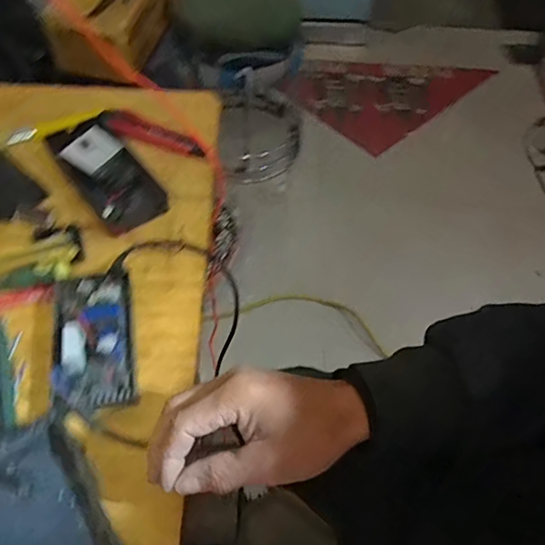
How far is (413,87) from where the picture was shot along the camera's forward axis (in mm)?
1728

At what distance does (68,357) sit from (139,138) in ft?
1.03

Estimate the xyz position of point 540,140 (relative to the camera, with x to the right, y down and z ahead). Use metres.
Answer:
(0.859, -0.423, 1.578)

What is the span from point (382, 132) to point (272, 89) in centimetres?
40.1

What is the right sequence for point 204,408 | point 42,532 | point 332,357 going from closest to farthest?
point 204,408, point 42,532, point 332,357

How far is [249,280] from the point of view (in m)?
1.16

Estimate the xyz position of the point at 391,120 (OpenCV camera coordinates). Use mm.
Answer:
(373, -478, 1548)

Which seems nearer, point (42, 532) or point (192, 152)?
point (42, 532)

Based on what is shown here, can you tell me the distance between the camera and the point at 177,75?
119.2 centimetres

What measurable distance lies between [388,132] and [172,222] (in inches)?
47.70

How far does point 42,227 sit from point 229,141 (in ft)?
2.66

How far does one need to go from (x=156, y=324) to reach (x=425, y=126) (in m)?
1.37

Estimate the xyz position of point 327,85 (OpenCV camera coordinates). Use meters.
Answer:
(0.183, -0.619, 1.628)

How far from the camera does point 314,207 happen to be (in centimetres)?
143.3

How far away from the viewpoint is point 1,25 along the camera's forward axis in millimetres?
1246

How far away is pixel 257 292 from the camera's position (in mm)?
1168

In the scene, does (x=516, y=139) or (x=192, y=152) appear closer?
(x=192, y=152)

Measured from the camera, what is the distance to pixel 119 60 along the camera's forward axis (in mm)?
1151

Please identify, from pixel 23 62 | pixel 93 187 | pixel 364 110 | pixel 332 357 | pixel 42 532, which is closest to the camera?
pixel 42 532

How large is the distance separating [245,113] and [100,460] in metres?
0.97

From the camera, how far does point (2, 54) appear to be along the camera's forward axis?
1.26 metres

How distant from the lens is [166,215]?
0.54 meters

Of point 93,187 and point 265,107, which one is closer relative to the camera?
point 93,187
